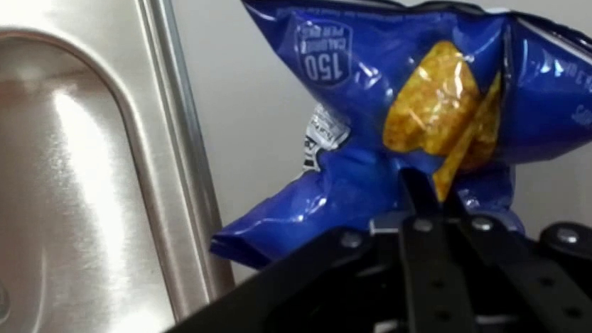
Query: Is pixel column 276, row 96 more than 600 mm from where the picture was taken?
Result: No
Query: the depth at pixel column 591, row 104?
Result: Estimated at 139 mm.
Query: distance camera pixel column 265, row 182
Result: Maybe 259 mm.
